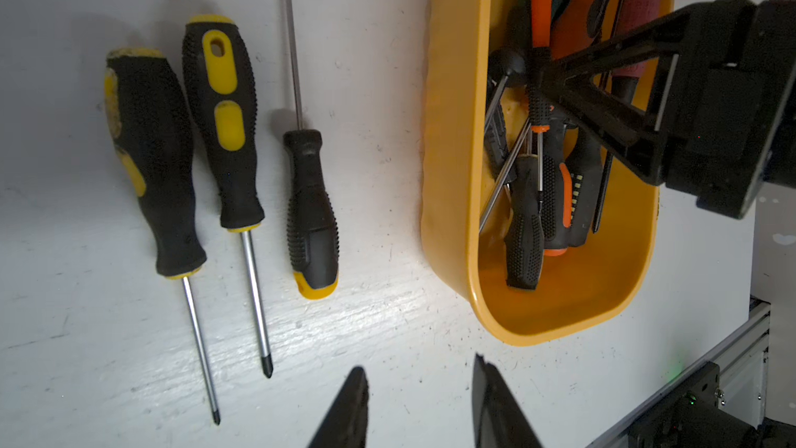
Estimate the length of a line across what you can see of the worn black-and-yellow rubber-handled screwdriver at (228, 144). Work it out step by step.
Physical size ~ 15.3 cm
Edge pixels: (209, 15), (263, 373)
Size in the image = sqrt((263 - 209)**2 + (373 - 15)**2) = 362 px
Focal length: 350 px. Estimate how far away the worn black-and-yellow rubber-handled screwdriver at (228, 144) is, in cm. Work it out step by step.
Distance = focal length * physical size / size in the image = 350 * 15.3 / 362 = 14.8 cm
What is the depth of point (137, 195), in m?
0.133
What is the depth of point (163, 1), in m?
0.145
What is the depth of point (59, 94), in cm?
13.1
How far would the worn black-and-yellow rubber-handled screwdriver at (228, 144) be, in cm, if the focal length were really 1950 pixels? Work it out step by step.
Distance = focal length * physical size / size in the image = 1950 * 15.3 / 362 = 82.4 cm
